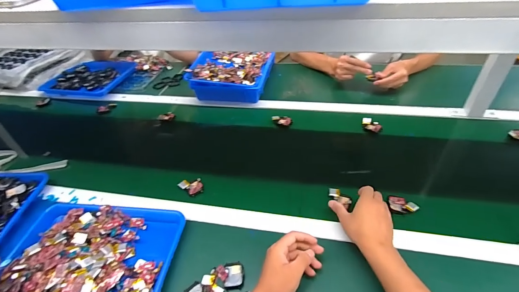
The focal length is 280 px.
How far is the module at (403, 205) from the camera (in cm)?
59.0
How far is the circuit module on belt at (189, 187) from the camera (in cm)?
67.2
